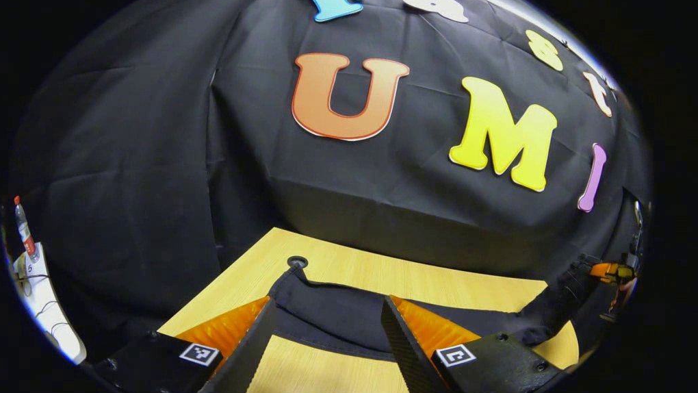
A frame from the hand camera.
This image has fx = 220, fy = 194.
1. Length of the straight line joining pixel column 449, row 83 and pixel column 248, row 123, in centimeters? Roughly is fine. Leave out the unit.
58
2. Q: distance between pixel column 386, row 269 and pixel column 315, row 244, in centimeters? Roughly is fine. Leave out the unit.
23
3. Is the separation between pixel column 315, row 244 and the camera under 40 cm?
No
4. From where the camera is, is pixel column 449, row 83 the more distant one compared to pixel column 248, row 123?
No
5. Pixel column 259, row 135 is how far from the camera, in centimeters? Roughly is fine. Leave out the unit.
59
